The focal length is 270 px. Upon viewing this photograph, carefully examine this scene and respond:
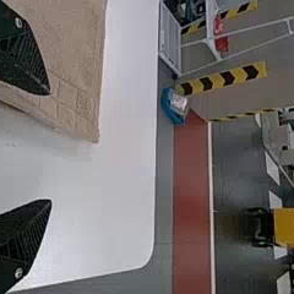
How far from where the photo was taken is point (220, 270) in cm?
291.4

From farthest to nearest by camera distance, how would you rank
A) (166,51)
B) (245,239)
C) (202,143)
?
(245,239)
(202,143)
(166,51)

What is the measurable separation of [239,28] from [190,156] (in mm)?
1219

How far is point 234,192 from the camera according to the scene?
12.270 feet

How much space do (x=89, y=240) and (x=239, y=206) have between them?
3.914 metres

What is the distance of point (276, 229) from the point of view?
4.110 metres

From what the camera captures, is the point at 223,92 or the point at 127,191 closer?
the point at 127,191

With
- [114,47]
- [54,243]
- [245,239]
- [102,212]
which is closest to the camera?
[54,243]

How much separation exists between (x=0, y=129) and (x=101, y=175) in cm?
14.8

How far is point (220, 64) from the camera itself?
225.1cm

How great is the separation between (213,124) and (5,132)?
324.6 centimetres

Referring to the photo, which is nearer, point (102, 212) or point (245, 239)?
point (102, 212)

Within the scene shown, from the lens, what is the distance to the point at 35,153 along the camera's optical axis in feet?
0.935

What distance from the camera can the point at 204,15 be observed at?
8.354 ft

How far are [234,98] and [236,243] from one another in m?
2.034

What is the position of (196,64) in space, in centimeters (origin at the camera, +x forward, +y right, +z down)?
(239.7, 45.0, -74.9)

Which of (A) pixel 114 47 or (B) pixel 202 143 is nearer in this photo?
(A) pixel 114 47

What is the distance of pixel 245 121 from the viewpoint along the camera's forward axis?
496.7 cm

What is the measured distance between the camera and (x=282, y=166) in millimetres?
8798

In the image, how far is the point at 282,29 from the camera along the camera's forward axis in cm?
203.6

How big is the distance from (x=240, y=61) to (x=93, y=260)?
217.9 centimetres

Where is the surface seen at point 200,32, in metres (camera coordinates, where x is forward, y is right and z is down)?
(2.477, 0.500, -1.075)

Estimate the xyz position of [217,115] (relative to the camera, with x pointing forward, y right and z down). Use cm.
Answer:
(289.5, 76.9, -34.1)
